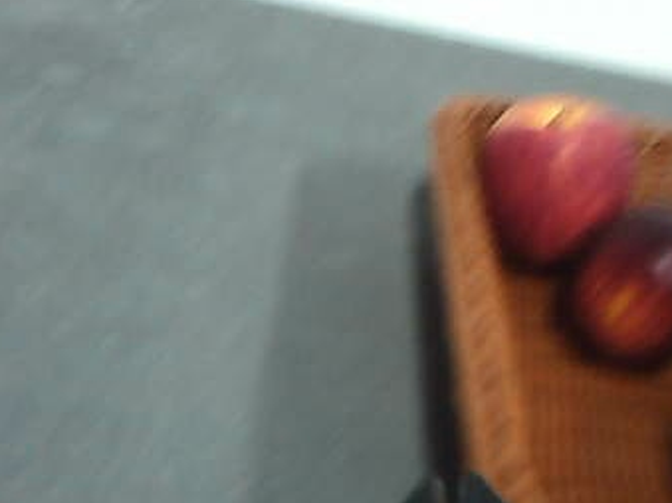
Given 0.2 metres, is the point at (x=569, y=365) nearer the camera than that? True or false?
false

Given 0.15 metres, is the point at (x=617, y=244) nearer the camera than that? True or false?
false

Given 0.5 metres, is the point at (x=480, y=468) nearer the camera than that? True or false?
true

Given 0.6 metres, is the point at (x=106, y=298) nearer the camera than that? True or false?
true

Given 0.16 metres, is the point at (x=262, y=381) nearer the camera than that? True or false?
false

